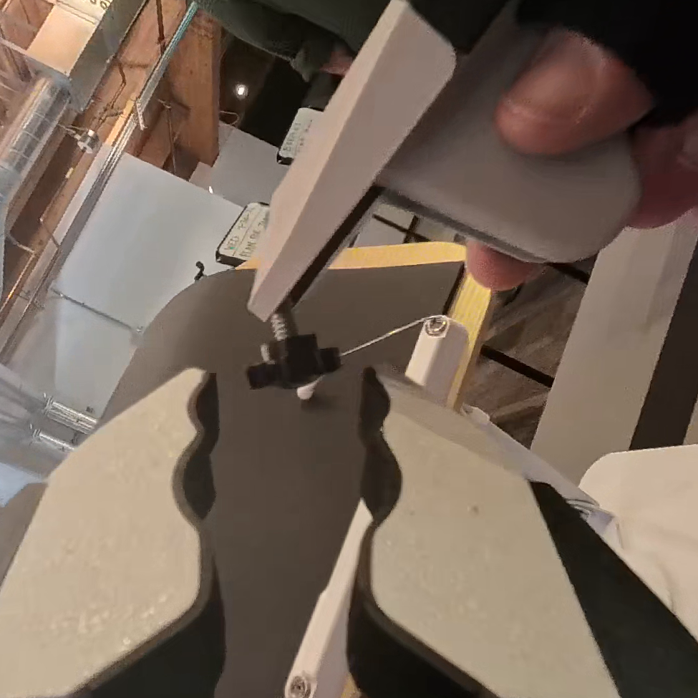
| the surface at (613, 64) ↔ the surface at (550, 165) distance | 18 millimeters |
| the surface at (550, 165) depth beyond the surface at (117, 656) | 59 millimeters |
| depth order the surface at (613, 64) vs the surface at (400, 575) - farther | The surface at (613, 64) |
| sensor-to-surface at (123, 281) distance | 4637 millimeters |
| the surface at (182, 240)-the surface at (631, 272) closer to camera | The surface at (631, 272) |
